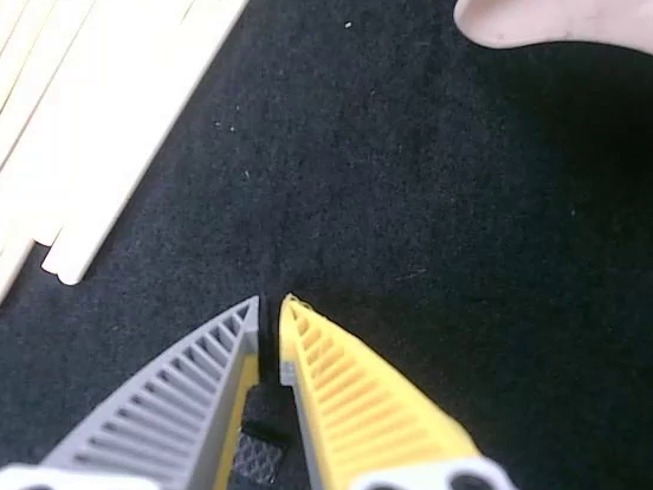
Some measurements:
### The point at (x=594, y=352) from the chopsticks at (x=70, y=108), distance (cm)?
15 centimeters

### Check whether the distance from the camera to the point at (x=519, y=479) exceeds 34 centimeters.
no

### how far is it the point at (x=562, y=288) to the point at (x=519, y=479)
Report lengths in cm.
5 centimeters

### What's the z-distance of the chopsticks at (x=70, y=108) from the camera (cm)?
14 centimeters

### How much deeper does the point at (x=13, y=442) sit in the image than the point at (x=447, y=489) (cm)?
6 centimeters

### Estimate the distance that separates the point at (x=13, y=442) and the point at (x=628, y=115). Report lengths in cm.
18 centimeters

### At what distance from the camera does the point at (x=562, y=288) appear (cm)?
14 centimeters

